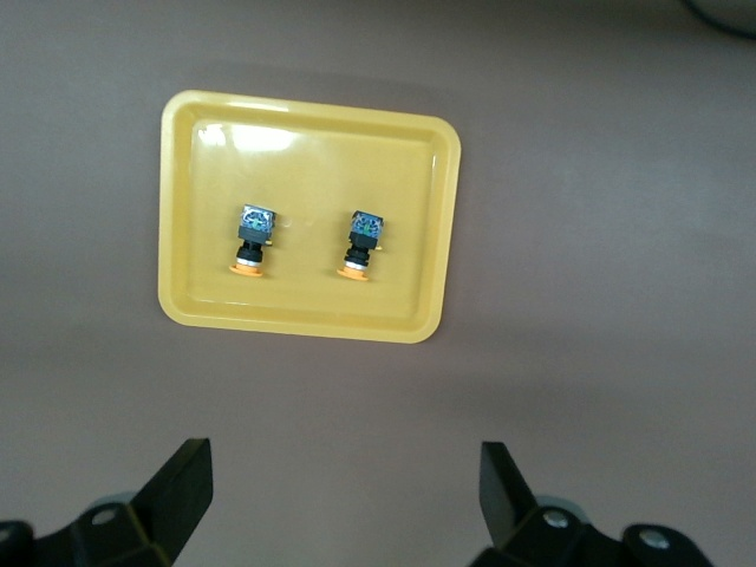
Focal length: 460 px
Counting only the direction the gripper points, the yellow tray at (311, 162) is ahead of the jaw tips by 40.1 centimetres.
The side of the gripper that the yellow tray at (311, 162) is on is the left.
